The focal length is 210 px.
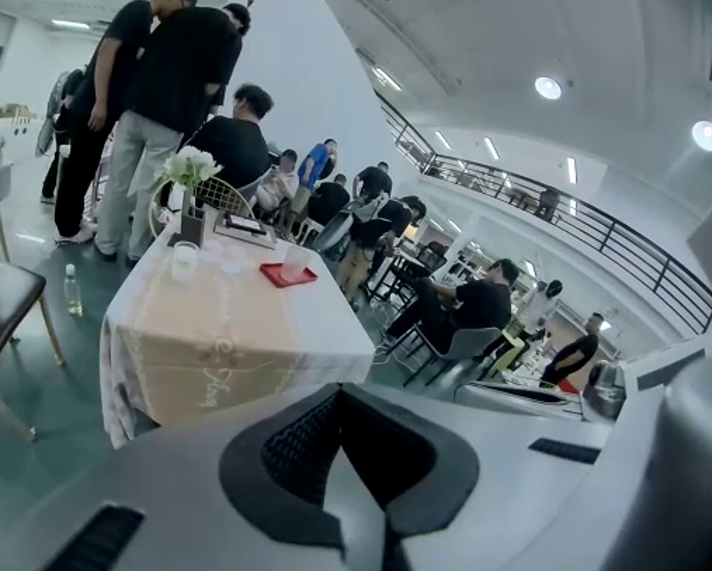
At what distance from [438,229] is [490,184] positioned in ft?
5.42

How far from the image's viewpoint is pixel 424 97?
3650 mm

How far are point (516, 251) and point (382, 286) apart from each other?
3360 mm

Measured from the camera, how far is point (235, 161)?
92.6 cm

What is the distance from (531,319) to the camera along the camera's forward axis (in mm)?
2631

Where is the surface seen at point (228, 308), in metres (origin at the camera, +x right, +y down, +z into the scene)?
(-0.272, 0.051, 0.404)

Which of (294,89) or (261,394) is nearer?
(261,394)

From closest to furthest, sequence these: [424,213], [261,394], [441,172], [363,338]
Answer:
[261,394] → [363,338] → [424,213] → [441,172]

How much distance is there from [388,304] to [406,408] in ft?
9.48

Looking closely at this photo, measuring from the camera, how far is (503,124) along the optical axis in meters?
3.09

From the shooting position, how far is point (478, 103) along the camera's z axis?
3.03 meters

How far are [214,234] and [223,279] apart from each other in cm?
25.8

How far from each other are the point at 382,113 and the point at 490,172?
9.412 feet

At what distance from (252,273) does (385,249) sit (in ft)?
5.42

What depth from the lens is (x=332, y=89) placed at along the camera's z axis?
2.49 metres

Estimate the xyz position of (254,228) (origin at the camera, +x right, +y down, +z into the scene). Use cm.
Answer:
(-37.7, -21.5, 72.3)

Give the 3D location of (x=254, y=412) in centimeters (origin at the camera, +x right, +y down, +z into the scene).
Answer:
(-3.9, 5.1, 7.1)

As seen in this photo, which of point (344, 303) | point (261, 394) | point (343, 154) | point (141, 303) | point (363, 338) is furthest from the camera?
point (343, 154)

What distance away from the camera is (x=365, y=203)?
1805 millimetres

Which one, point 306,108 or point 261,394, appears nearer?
point 261,394

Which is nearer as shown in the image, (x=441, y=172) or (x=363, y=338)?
(x=363, y=338)

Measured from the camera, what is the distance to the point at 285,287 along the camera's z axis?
605 mm

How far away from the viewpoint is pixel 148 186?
720mm
